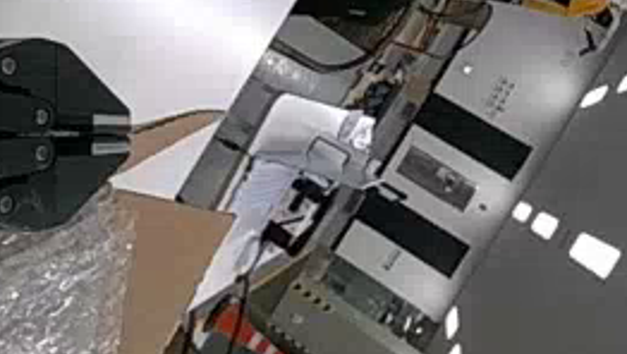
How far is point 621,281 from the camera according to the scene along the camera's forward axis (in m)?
4.082

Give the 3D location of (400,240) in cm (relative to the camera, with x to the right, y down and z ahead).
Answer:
(165.2, 118.0, 981.0)

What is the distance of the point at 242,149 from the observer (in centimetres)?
105.0

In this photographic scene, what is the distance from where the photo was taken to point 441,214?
959.0 cm

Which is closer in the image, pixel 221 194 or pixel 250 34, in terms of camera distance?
pixel 250 34

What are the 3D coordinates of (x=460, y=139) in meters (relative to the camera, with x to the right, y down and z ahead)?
(2.751, -0.698, 9.529)

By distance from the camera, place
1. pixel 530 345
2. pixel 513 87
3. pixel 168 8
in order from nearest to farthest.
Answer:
pixel 168 8 → pixel 530 345 → pixel 513 87

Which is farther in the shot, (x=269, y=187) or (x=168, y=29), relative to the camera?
(x=269, y=187)

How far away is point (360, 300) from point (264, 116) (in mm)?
9224

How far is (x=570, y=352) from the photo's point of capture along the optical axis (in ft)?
13.921

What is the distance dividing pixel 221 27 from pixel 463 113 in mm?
9528

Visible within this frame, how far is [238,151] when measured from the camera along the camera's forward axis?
1.049 meters

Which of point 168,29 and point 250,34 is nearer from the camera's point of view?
point 168,29

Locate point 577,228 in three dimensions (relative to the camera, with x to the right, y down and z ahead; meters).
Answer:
(2.991, 0.581, 5.762)

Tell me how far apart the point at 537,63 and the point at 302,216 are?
352.67 inches

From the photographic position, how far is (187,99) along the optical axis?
492 millimetres

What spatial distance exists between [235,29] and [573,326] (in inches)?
189.98

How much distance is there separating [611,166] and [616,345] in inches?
111.63

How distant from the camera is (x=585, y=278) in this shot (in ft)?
15.678

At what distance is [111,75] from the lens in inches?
15.08

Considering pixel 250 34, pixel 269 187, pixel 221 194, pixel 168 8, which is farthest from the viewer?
pixel 269 187

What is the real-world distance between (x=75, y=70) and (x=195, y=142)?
0.375 m

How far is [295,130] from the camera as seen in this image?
125.0 cm
